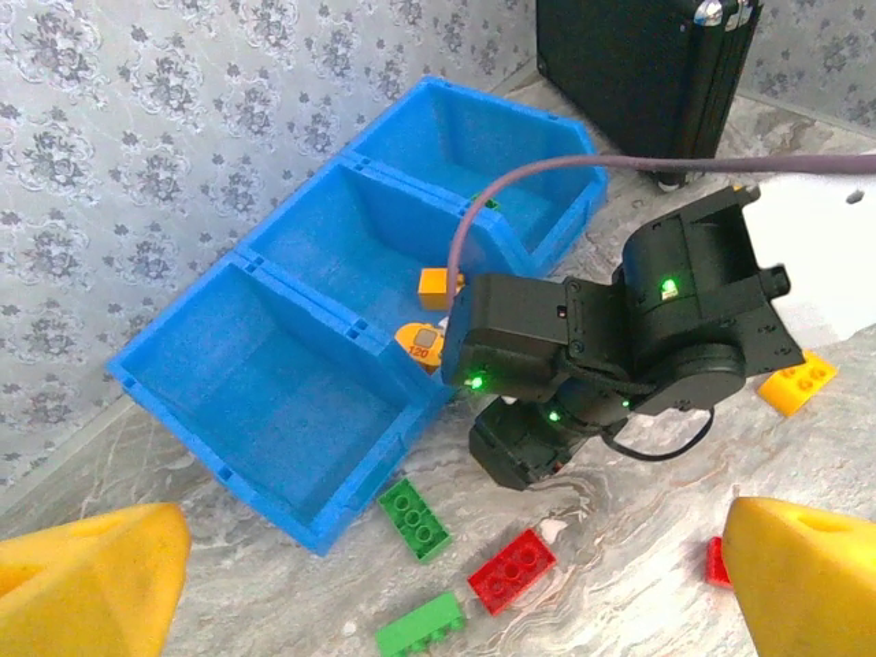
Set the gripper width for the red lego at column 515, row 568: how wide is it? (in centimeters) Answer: About 3.2 cm, judging by the image.
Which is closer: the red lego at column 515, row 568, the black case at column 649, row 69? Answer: The red lego, I think.
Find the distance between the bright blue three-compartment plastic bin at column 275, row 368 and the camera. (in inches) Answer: Maybe 22.2 in.
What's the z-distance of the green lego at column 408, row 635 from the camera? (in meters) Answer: Roughly 0.386 m.
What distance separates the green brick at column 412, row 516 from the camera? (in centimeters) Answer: Maybe 45.1 cm.
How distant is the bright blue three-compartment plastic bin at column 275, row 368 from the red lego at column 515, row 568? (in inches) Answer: It comes to 12.3 in.
